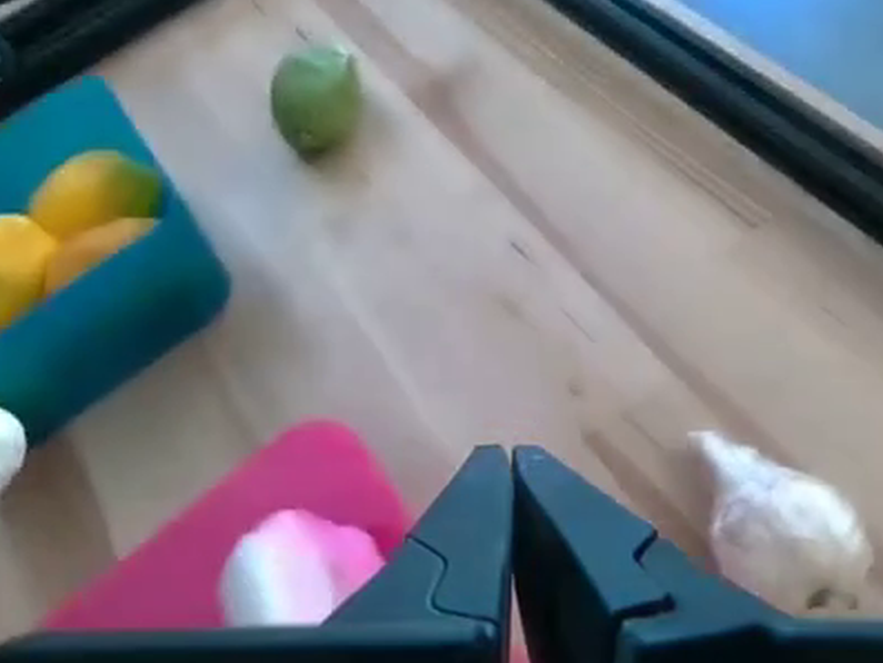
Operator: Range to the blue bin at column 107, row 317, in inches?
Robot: 11.8
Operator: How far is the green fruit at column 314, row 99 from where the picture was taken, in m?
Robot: 0.353
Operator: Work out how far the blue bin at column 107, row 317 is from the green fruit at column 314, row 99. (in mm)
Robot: 144
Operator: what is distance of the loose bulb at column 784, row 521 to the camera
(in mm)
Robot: 206
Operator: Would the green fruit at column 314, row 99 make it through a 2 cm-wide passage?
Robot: No.
